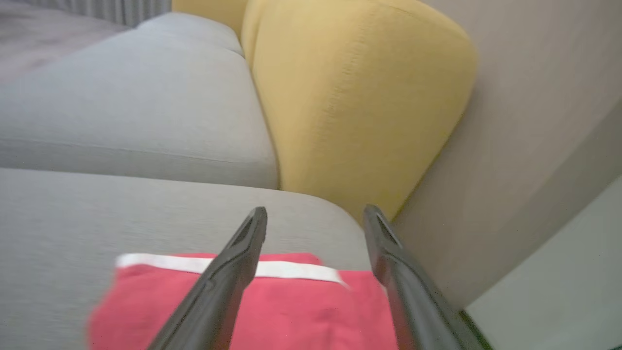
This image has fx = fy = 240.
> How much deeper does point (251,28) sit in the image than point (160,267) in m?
0.979 m.
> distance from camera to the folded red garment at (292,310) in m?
0.199 m.
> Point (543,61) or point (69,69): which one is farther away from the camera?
Point (69,69).
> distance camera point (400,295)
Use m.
0.069 m.
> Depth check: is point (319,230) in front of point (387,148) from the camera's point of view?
Yes.
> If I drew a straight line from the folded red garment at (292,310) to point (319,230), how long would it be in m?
0.156 m.
